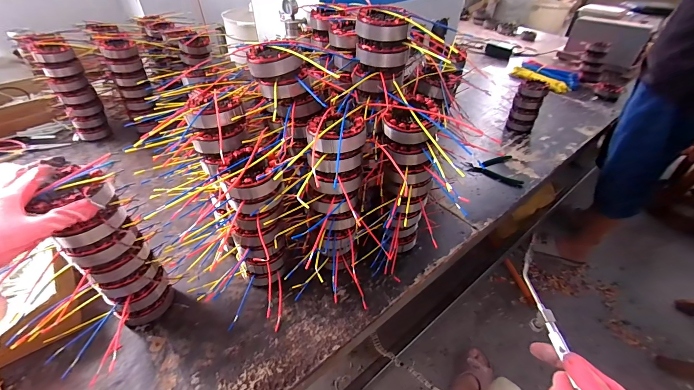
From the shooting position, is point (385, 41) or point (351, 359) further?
point (351, 359)

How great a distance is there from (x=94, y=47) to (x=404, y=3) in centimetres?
107.2

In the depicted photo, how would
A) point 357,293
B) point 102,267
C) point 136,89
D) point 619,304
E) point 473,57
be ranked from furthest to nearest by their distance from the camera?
point 473,57 > point 619,304 > point 136,89 > point 357,293 > point 102,267

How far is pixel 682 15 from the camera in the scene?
76.4 centimetres

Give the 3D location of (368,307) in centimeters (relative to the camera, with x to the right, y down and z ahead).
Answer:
(3.9, 20.1, 55.9)

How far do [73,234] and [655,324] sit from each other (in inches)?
62.93

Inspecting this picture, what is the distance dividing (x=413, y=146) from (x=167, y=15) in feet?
3.422

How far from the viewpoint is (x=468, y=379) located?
0.879 m

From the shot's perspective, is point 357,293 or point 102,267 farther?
point 357,293

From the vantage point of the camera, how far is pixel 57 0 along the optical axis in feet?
4.896

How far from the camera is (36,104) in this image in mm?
965

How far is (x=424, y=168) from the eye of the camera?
503 mm

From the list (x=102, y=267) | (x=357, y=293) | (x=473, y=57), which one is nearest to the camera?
(x=102, y=267)

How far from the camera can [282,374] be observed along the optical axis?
47.3 cm

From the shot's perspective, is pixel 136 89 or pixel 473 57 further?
pixel 473 57

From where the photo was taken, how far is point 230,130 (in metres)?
0.507

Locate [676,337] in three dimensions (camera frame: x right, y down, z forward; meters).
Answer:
(1.092, 0.475, 1.036)

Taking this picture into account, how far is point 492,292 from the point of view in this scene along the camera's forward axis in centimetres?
119.5

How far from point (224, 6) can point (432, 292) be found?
1.520 meters

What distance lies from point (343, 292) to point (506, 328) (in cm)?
81.8

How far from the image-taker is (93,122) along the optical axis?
3.021 ft

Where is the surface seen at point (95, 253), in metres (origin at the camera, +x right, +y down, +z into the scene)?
(-0.333, 0.078, 0.413)

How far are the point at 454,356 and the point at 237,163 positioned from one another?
3.155ft
